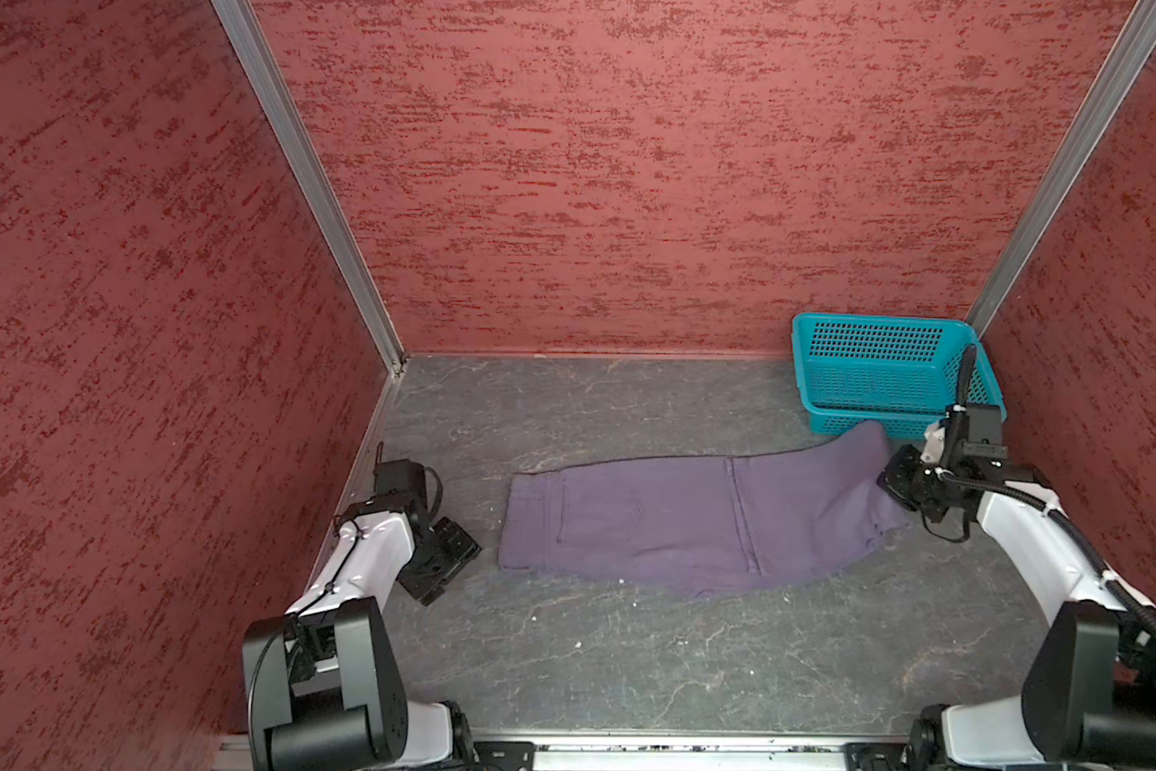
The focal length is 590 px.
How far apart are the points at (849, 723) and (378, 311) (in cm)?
108.4
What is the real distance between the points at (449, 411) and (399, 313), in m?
0.230
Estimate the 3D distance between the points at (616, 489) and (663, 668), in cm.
30.2
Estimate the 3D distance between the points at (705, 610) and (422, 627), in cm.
42.7
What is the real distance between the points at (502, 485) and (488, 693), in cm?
34.1
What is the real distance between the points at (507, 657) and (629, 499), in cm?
31.1
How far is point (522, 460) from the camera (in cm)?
107.3
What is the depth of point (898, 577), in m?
0.935
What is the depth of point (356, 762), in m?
0.433
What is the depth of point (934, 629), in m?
0.888
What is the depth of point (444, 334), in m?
1.237
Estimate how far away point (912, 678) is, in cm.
83.9
